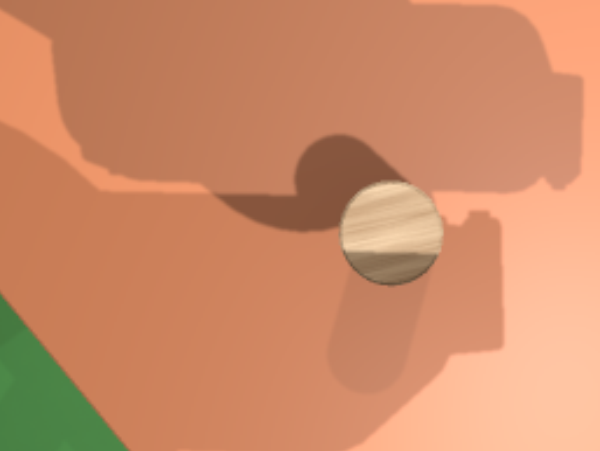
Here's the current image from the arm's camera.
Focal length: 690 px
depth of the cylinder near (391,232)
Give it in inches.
approximately 7 in
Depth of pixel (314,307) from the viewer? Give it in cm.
approximately 25 cm
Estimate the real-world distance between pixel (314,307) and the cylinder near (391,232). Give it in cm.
approximately 8 cm
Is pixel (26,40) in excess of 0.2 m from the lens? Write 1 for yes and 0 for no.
1
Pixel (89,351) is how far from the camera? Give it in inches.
approximately 10 in
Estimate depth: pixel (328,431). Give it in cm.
approximately 25 cm
